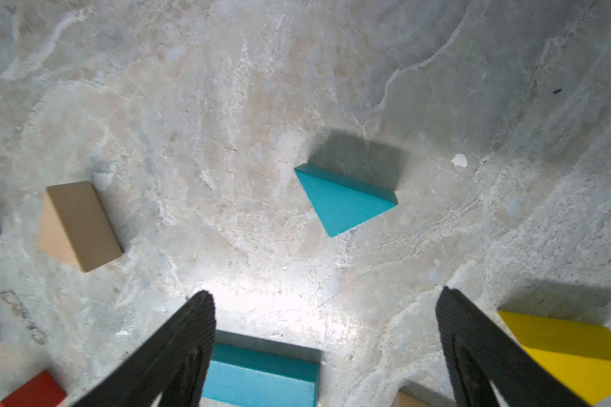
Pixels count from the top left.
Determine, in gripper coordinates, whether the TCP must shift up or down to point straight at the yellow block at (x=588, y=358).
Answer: down
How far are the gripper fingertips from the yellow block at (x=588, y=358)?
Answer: 6 inches
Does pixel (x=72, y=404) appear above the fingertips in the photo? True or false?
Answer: false
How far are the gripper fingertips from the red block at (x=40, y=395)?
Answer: 11 inches
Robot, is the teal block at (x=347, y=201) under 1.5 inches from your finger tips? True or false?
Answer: false
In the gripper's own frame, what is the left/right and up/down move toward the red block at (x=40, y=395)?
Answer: 9 inches to the left, 6 inches down
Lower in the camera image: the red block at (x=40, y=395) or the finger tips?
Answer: the red block at (x=40, y=395)
